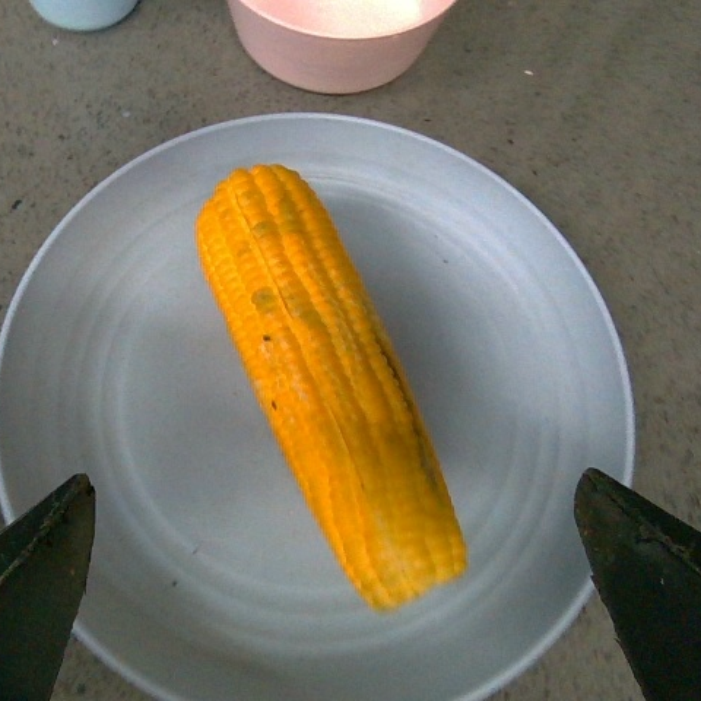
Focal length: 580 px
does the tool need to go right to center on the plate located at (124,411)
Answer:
nope
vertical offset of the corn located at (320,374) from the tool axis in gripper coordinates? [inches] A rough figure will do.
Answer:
The up/down offset of the corn located at (320,374) from the tool axis, in the gripper's frame, is 1 inch down.
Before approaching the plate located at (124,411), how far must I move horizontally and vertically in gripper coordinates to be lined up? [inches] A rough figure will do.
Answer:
Aligning the claw with the plate located at (124,411) in the gripper's frame takes 3 inches to the left and 2 inches down.
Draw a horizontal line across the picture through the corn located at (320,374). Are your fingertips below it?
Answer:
Yep.
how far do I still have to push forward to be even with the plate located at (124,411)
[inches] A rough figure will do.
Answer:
The forward offset of the plate located at (124,411) from the gripper's fingertips along the gripper's pointing direction is 4 inches.
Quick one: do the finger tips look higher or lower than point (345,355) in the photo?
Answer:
The finger tips are lower in the photo.
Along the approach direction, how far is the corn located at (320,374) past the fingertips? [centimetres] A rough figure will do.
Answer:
The fingertips would draw even with the corn located at (320,374) after a forward move of 8 centimetres.
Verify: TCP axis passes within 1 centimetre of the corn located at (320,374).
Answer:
nope
